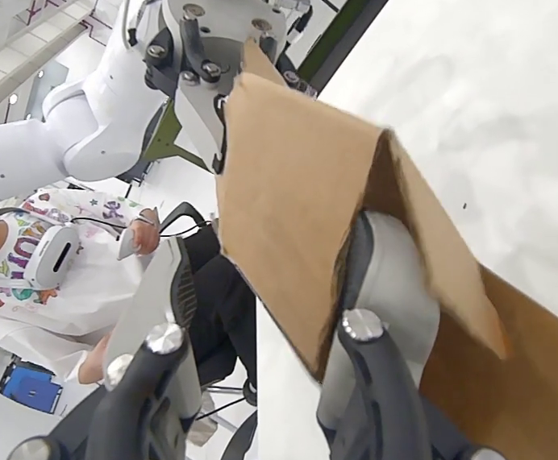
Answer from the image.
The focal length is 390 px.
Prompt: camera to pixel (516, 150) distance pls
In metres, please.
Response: about 0.268 m

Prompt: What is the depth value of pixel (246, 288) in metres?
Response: about 0.715 m

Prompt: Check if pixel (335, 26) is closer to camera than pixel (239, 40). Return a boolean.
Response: false

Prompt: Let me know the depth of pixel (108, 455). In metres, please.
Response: about 0.062 m

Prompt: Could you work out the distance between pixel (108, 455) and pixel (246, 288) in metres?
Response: about 0.658 m

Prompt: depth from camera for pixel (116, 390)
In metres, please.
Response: about 0.073 m

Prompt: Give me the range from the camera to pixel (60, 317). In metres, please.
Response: about 0.850 m

